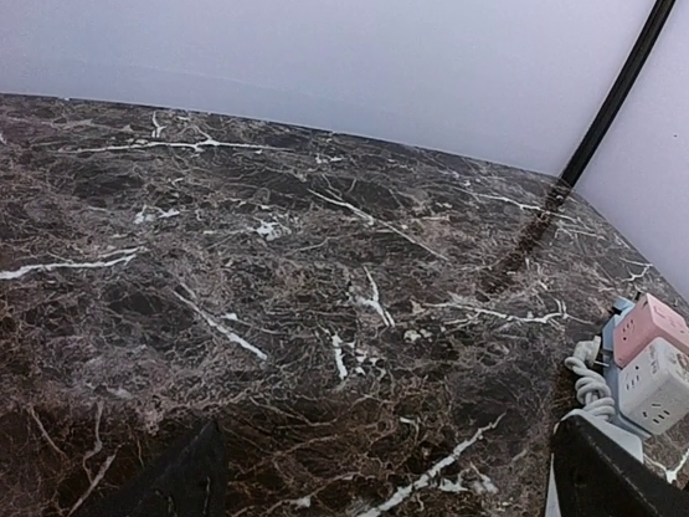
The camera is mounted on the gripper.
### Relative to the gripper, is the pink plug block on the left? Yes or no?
no

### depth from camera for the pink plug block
about 330mm

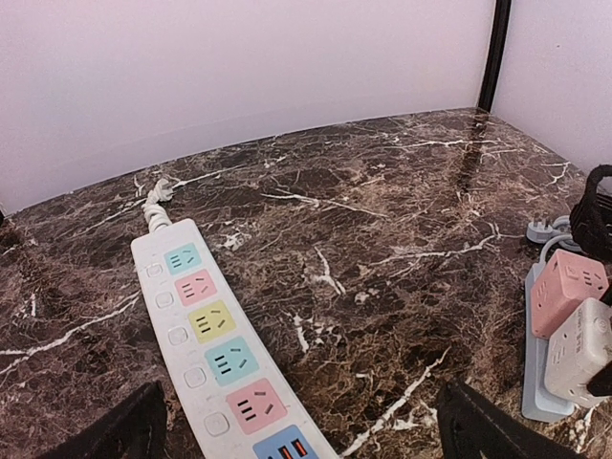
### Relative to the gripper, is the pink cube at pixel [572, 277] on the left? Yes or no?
no

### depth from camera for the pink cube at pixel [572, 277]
about 205mm

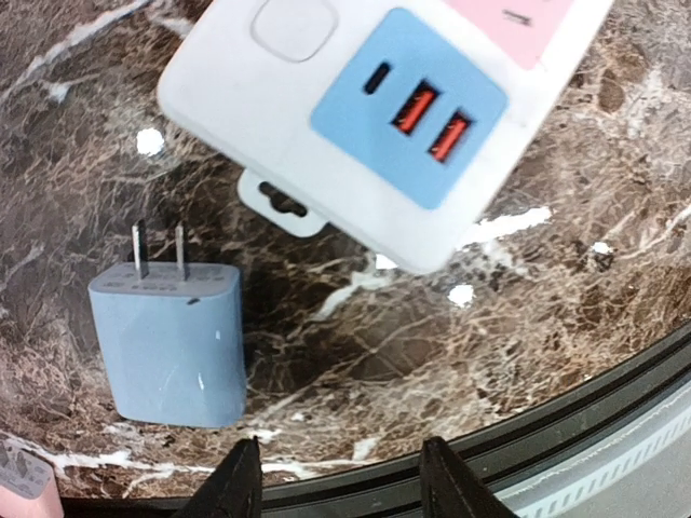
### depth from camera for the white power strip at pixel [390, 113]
about 72mm

